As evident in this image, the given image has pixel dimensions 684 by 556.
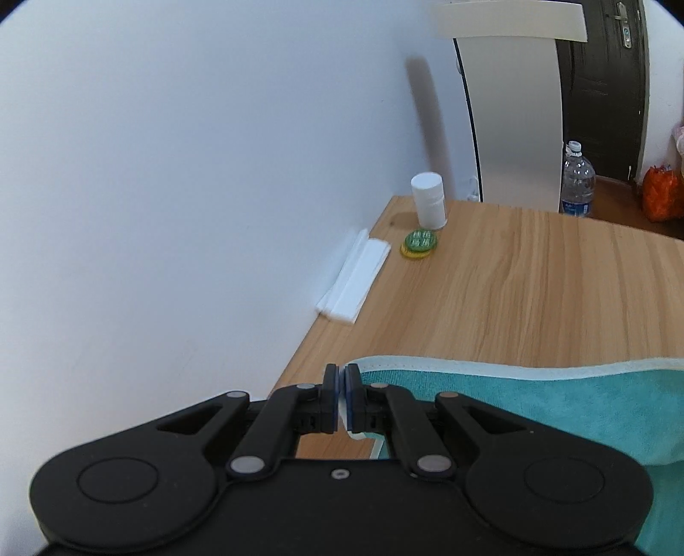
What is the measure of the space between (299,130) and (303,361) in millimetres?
257

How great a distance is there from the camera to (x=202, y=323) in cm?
25.9

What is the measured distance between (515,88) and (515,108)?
41 millimetres

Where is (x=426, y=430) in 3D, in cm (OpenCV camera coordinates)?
(1.9, 3.5, 6.9)

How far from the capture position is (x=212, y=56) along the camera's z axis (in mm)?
211

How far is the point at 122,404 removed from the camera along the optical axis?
19.7cm

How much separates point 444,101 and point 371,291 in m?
0.599

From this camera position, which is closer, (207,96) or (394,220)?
(207,96)

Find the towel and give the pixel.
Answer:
[534,402]

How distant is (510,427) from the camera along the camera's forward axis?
67mm

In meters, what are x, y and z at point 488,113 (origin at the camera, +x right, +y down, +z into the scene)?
(0.269, -0.319, 0.498)

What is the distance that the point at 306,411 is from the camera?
93 millimetres

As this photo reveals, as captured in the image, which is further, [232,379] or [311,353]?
[311,353]

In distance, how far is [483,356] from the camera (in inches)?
11.23

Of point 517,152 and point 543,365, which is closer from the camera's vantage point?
point 543,365

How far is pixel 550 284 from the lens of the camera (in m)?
0.312

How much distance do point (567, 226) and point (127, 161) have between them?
1.630 feet

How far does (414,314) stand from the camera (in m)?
0.349
